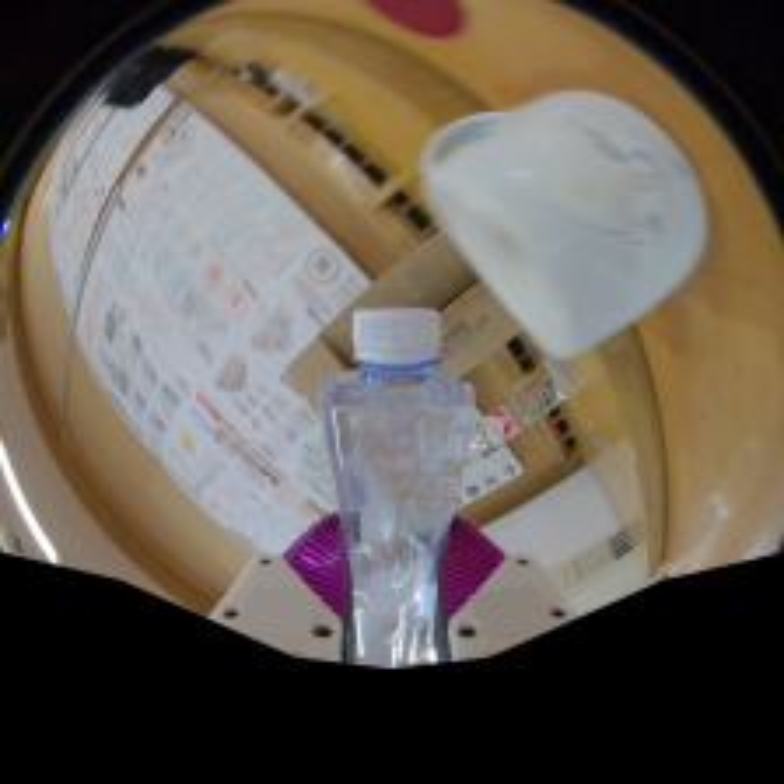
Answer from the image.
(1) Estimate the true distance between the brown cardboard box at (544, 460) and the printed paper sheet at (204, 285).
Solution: 112.0 centimetres
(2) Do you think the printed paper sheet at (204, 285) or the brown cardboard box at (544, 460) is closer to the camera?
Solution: the printed paper sheet
